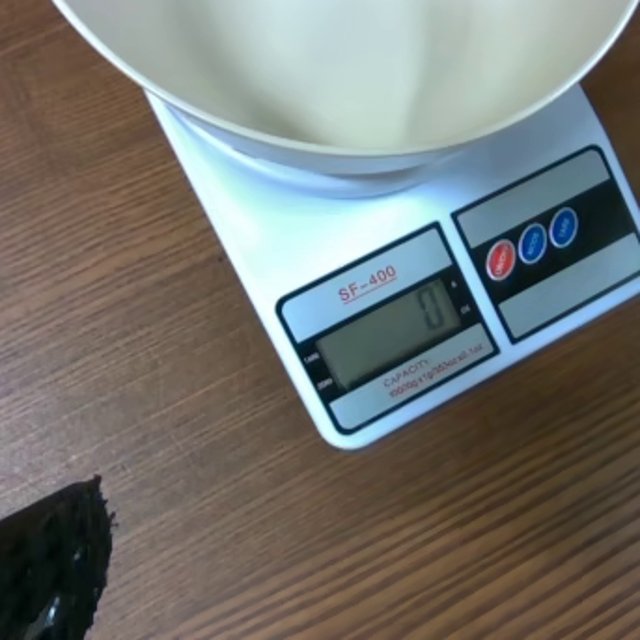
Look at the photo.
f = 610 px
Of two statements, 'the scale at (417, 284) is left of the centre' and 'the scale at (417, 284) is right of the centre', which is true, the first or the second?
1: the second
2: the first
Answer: 1
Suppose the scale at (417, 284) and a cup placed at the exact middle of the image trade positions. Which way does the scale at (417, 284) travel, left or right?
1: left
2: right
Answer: 1
